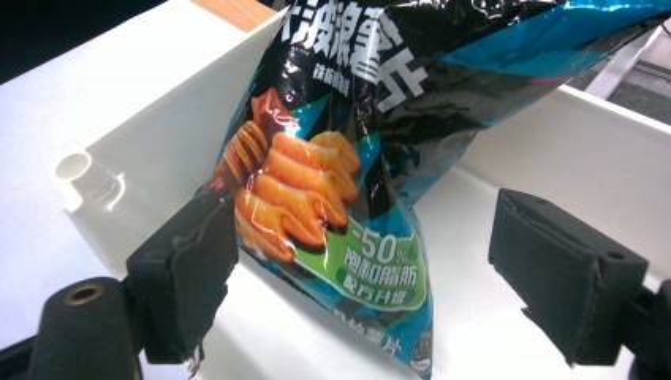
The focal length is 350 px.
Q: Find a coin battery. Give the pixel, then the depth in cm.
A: I can't spot any coin battery.
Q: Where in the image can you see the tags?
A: I can't spot any tags.
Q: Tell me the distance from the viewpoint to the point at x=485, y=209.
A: 22.4 centimeters
